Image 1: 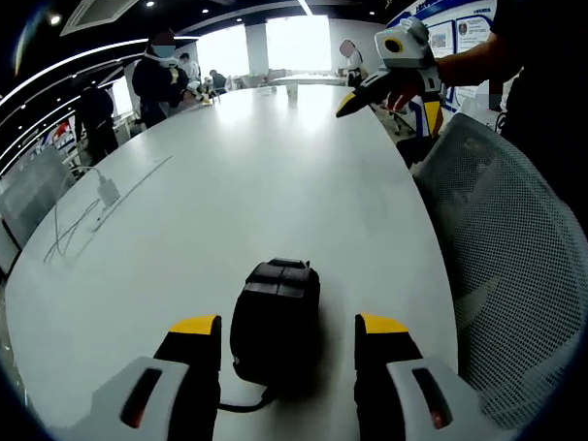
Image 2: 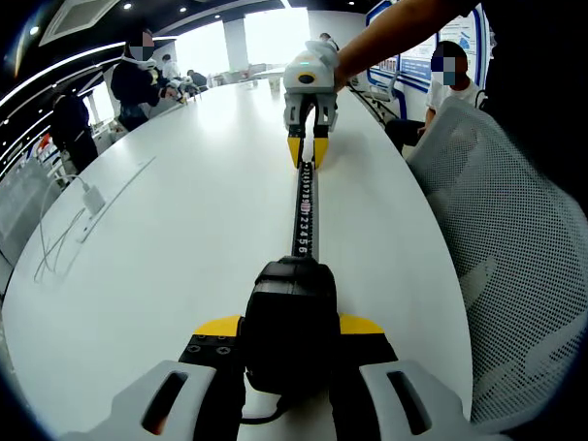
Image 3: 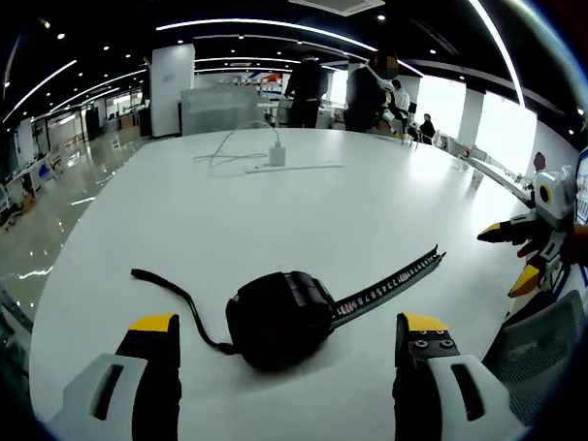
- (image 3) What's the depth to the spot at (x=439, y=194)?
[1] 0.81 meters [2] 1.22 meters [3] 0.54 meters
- [3]
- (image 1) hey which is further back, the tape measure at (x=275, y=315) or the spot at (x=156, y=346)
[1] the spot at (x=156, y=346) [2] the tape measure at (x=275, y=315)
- [1]
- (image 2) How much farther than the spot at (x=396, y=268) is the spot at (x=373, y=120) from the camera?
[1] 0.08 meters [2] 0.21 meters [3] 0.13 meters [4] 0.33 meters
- [4]
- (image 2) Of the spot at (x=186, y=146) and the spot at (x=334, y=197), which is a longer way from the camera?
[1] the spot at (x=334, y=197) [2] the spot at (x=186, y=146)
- [2]
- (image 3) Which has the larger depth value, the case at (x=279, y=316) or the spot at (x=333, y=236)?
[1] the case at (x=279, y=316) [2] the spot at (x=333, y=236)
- [2]
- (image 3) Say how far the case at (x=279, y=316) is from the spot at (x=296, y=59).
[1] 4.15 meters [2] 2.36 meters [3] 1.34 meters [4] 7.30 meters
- [4]
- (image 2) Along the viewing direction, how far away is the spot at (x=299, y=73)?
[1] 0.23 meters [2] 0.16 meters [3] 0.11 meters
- [1]
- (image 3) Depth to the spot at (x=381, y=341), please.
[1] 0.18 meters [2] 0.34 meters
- [1]
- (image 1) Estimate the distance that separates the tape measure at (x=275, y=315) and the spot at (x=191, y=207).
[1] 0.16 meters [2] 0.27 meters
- [2]
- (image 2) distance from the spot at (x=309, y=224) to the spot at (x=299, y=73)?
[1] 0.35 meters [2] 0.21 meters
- [2]
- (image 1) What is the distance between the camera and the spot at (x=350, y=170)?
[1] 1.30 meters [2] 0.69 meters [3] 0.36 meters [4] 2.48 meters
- [3]
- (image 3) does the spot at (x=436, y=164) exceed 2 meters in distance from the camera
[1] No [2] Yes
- [1]
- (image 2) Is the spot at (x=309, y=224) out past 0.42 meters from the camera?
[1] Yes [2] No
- [2]
